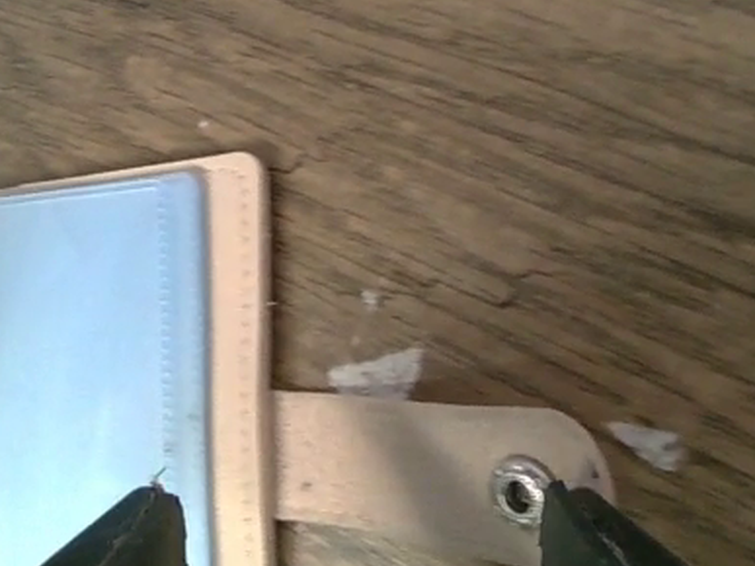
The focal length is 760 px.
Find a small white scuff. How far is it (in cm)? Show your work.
Location: (389, 377)
Opposite edges: (336, 390), (420, 370)
Apparent span = sqrt((420 - 336)^2 + (390 - 370)^2) = 86 px
Physical span: about 1.5 cm
Distance from the camera = focal length * physical span / apparent span = 760 * 1.5 / 86 = 13.3 cm
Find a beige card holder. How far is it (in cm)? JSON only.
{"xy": [445, 479], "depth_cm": 12.0}
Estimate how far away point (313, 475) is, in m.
0.129
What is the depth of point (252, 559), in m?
0.130
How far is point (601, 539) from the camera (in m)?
0.079
